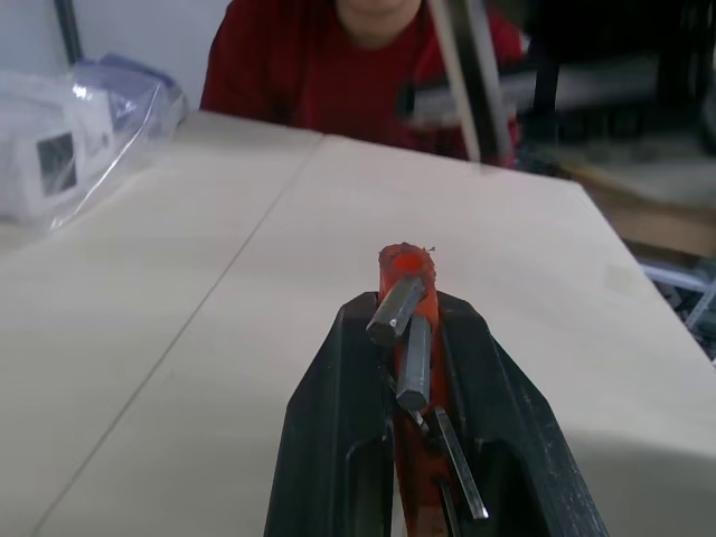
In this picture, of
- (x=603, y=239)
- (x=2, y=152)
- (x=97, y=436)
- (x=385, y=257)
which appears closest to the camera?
(x=385, y=257)

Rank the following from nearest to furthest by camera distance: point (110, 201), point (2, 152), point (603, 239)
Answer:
point (2, 152), point (110, 201), point (603, 239)

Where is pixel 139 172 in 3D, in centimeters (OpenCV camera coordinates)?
(-22.3, -10.0, 44.6)

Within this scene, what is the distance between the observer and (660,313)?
0.387 m

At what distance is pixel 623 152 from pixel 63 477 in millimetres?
247

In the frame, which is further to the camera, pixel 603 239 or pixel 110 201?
pixel 603 239

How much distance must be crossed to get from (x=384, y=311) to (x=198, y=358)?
0.746 feet

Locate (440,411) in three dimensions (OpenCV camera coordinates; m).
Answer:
(0.012, 0.021, 0.065)

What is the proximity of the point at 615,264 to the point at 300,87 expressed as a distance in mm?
483

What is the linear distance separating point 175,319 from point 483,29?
26.2 centimetres

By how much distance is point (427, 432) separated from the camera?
63mm

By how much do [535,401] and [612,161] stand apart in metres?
0.069

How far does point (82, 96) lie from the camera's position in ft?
1.265

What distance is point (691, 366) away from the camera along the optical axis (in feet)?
1.087

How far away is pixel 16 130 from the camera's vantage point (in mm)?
319

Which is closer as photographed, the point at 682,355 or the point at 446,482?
the point at 446,482

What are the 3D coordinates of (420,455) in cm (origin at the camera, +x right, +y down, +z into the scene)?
(0.9, 2.7, 6.4)

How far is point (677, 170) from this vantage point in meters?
0.107

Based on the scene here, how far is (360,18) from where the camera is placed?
1.860 ft

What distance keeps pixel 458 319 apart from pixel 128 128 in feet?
1.496

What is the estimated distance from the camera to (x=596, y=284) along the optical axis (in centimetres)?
41.3

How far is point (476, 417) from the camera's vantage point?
0.060 meters

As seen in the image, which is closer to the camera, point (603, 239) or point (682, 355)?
point (682, 355)
